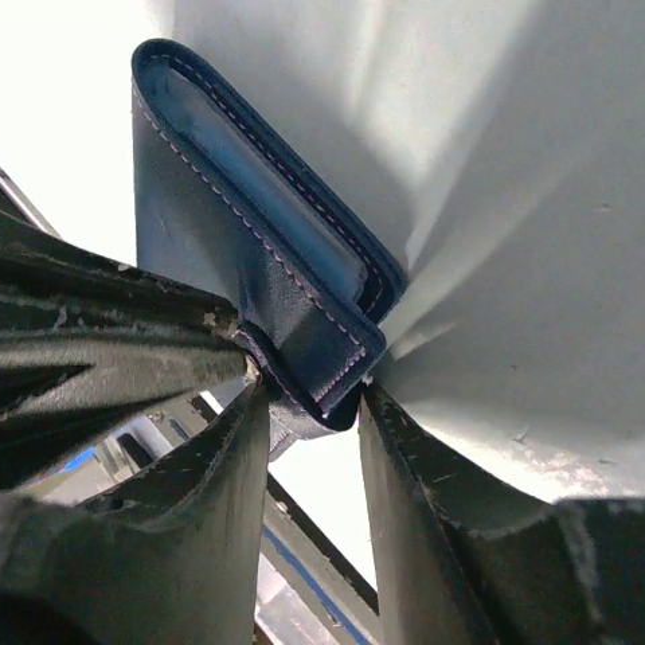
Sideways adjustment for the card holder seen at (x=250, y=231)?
I'd say 1.3 centimeters left.

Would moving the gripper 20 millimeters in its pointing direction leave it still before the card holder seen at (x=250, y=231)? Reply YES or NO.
NO

